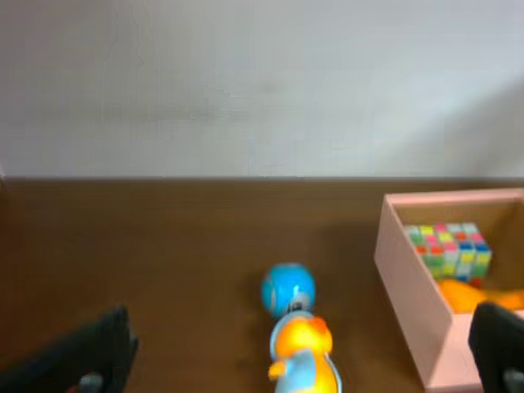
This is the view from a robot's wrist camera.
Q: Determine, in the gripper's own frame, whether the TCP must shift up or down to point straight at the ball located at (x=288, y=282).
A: Down.
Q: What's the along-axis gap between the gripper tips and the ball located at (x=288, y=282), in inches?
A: About 9.0 inches.
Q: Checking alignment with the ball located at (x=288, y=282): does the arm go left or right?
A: Left.
